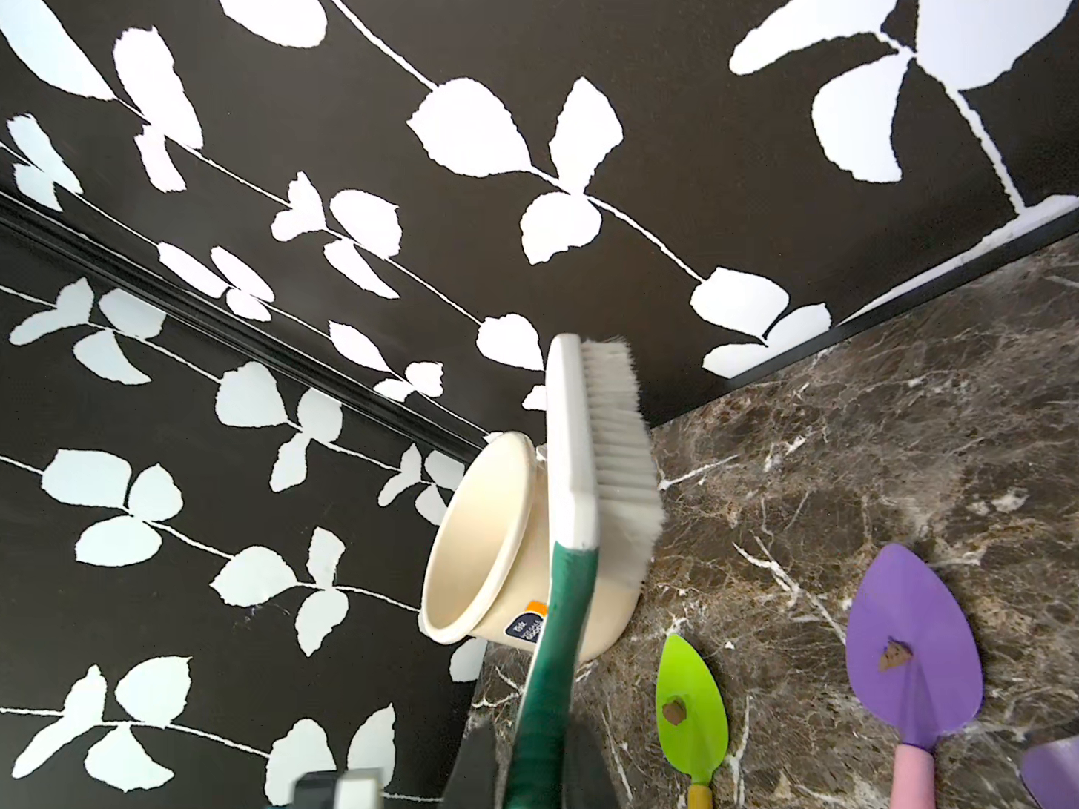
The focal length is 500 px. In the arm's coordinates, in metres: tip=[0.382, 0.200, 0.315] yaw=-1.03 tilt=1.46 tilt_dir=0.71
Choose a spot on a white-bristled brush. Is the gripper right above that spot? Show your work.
White-bristled brush: at (598, 462)
Spot straight below the gripper: (528, 741)
Offset right in the image ≈ 0.025 m
Offset up in the image ≈ 0.057 m
Image right, in the arm's axes = (cos(yaw), sin(yaw)) = (cos(-1.03), sin(-1.03)) = (0.515, -0.857)
Image up, in the arm's axes = (-sin(yaw), cos(yaw)) = (0.857, 0.515)
Move = offset right × image right + offset up × image up = 0.025 × (0.515, -0.857) + 0.057 × (0.857, 0.515) = (0.062, 0.008) m
New position = tip + move = (0.382, 0.200) + (0.062, 0.008) = (0.444, 0.208) m
Length of the move = √(0.062² + 0.008²) = 0.063 m
Lined up (within 0.02 m)? 0.063 ≥ 0.02, so no
